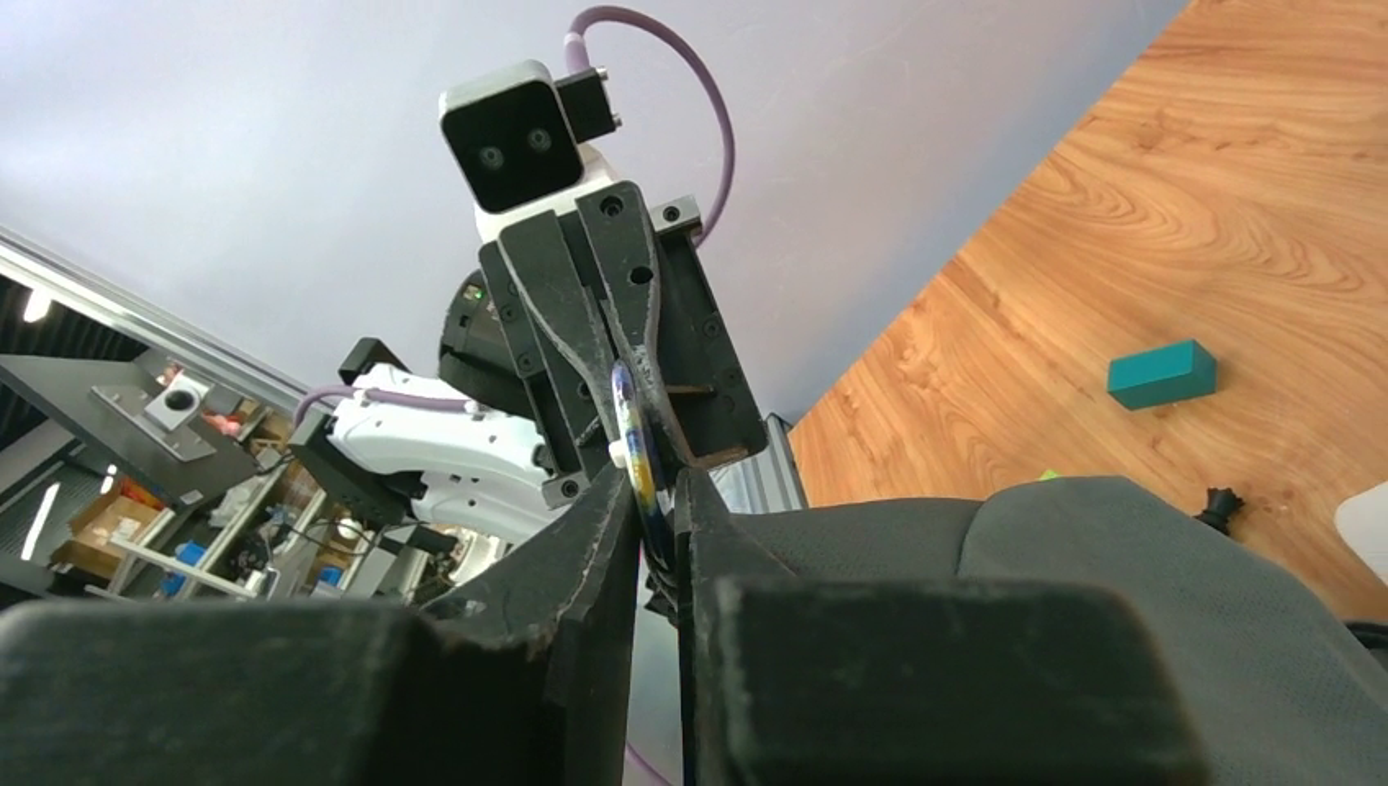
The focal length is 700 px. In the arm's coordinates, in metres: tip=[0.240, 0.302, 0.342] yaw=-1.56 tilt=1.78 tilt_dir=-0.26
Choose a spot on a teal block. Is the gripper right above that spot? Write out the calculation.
Teal block: pixel (1169, 375)
Spot straight below the gripper: below the picture
Error right in the picture ≈ 0.091 m
Error up in the picture ≈ 0.240 m
Picture right, in the arm's axes = (cos(yaw), sin(yaw)) = (cos(-1.56), sin(-1.56)) = (0.011, -1.000)
Picture up, in the arm's axes = (-sin(yaw), cos(yaw)) = (1.000, 0.011)
Move = error right · picture right + error up · picture up = 0.091 · (0.011, -1.000) + 0.240 · (1.000, 0.011) = (0.241, -0.088) m
New position = tip + move = (0.240, 0.302) + (0.241, -0.088) = (0.481, 0.214) m
Distance to move = √(0.241² + (-0.088)²) = 0.257 m
Lined up (within 0.02 m)? 0.257 ≥ 0.02, so no
